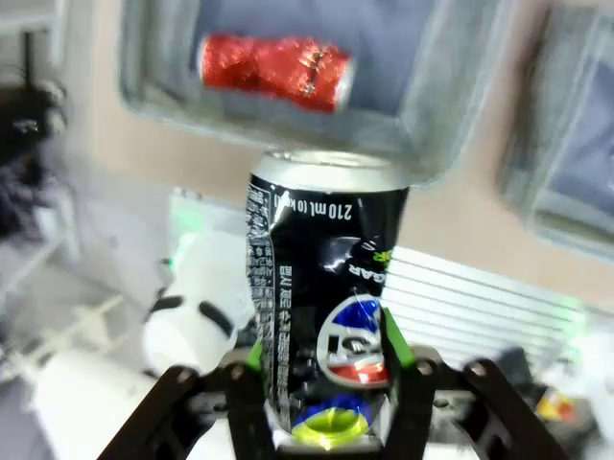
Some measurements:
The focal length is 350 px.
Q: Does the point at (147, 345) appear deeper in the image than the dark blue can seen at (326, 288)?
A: yes
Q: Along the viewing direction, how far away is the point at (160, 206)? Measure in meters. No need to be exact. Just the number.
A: 1.46
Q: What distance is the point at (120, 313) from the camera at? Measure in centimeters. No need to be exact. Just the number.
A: 193
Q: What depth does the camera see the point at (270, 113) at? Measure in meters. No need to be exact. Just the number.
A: 0.31
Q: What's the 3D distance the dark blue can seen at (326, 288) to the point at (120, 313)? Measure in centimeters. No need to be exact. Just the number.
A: 224
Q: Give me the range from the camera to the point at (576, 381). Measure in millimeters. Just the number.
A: 555
